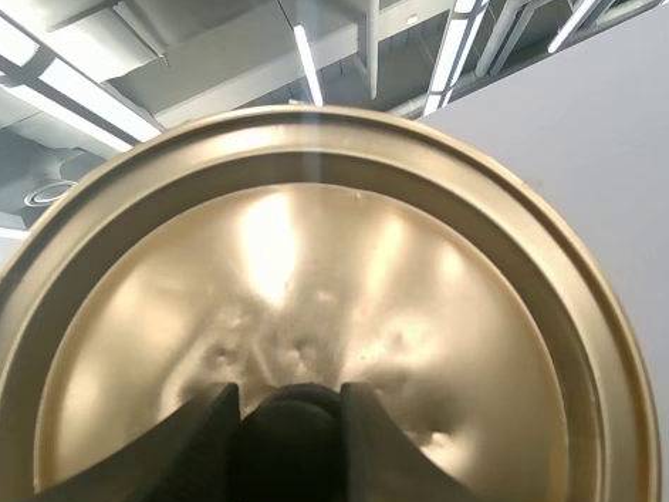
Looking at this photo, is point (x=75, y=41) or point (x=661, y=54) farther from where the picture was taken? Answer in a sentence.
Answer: For point (x=75, y=41) versus point (x=661, y=54), the deeper object is point (x=75, y=41).
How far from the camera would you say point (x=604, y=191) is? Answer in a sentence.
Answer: The depth of point (x=604, y=191) is 38 cm.
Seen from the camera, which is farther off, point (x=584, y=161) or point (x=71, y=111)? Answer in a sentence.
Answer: Of point (x=584, y=161) and point (x=71, y=111), the one farther from the camera is point (x=71, y=111).
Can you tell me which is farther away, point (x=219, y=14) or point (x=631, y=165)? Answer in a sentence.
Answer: Checking point (x=219, y=14) against point (x=631, y=165), the farther from the camera turns out to be point (x=219, y=14).
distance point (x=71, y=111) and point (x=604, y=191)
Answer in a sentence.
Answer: From point (x=71, y=111) to point (x=604, y=191) it is 162 cm.
